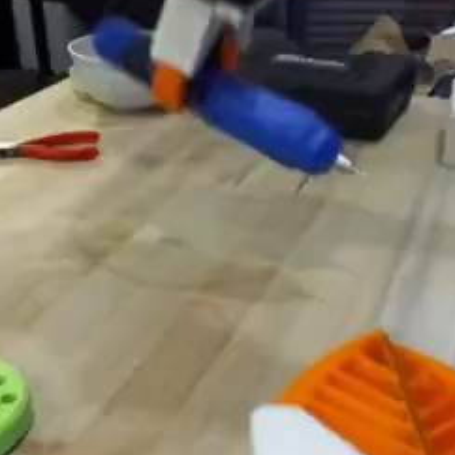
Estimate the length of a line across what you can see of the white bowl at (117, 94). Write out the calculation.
Actual span ≈ 11.0 cm
Opposite edges: (68, 47), (135, 110)
Apparent span = √((135 − 68)² + (110 − 47)²) = 92 px
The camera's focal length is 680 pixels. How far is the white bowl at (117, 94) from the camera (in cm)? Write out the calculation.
Depth = focal length × actual span / apparent span = 680 × 11.0 / 92 = 81.3 cm
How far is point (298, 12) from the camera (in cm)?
180.0
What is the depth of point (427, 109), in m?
0.881
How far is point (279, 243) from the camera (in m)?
0.591
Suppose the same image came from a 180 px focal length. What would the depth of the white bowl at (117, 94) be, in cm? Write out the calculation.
Depth = focal length × actual span / apparent span = 180 × 11.0 / 92 = 21.5 cm
